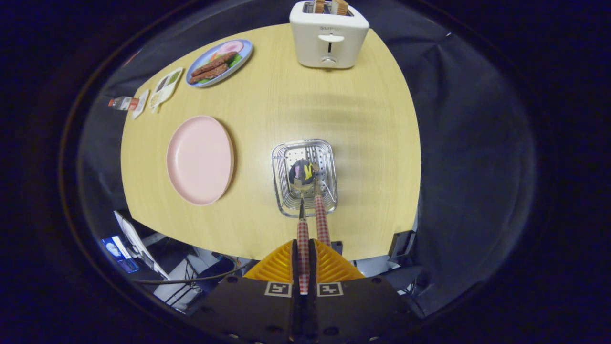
Is the pink plate at pixel column 199, row 160 nearer to the camera than the surface at column 316, row 144, or the other way round?
=> surface at column 316, row 144
i need the depth for the counter at pixel column 362, row 143
In centimetres, please. No need to be exact. Leave out the unit.
=> 27
How distant is the counter at pixel column 362, row 143 from the pink plate at pixel column 199, row 160? In centimetres, please. No need to be exact. Leave out the unit.
=> 35
Give an estimate of the distance between the surface at column 268, row 234 and the surface at column 316, row 144. In centimetres, please. No need to be exact. Leave out the unit.
=> 23
Tell me the distance from the camera to the surface at column 268, row 234. In centimetres, please. No need to be exact. Leave out the unit.
=> 30
Need depth of the surface at column 274, row 64 from the camera. In centimetres, please. No need to be exact. Leave out the unit.
=> 25
i need the depth for the surface at column 251, row 246
In centimetres, please. No need to be exact. Leave out the unit.
=> 30
Let me know the depth of the surface at column 402, row 237. In centimetres, please. No need to be exact. Leave out the unit.
=> 27
